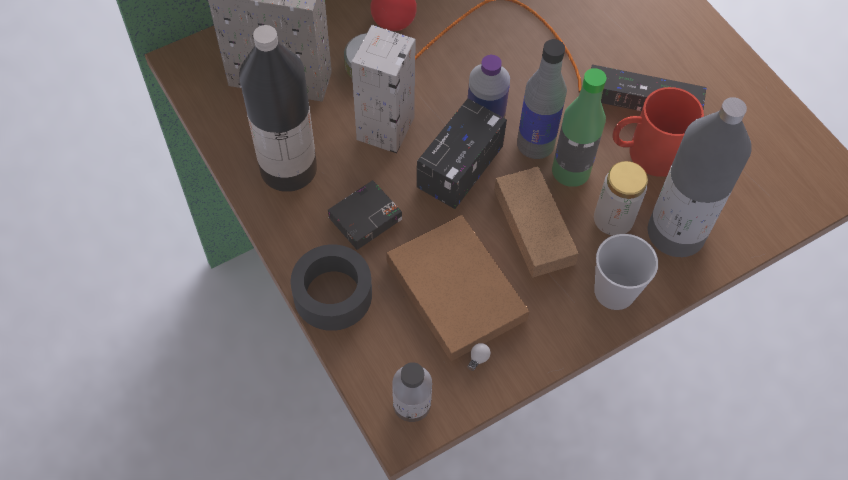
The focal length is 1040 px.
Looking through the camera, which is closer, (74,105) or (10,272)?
(10,272)

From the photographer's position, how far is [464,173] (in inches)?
59.55

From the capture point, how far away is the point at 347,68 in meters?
1.67

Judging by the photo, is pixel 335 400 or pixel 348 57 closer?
pixel 348 57

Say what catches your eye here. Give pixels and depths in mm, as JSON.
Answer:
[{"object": "cup", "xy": [623, 269], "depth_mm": 1502}, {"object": "box", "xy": [535, 222], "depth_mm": 1518}]

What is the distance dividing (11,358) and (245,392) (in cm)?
52.1

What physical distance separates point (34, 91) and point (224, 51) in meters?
1.23

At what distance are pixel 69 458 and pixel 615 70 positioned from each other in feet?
4.48

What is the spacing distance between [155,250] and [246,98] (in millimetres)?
1088

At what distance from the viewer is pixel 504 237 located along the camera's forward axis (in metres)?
1.55

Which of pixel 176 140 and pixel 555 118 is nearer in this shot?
pixel 555 118

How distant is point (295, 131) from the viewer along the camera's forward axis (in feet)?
4.77

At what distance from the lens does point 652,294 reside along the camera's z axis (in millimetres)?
1503

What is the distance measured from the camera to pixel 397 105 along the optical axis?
4.966ft

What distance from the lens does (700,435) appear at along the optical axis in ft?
7.23

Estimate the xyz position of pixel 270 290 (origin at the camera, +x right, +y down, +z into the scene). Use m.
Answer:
(-0.349, 0.115, 2.353)

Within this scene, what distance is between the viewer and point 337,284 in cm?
150.3

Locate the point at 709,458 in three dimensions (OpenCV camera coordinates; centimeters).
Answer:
(60.0, 45.9, 217.9)
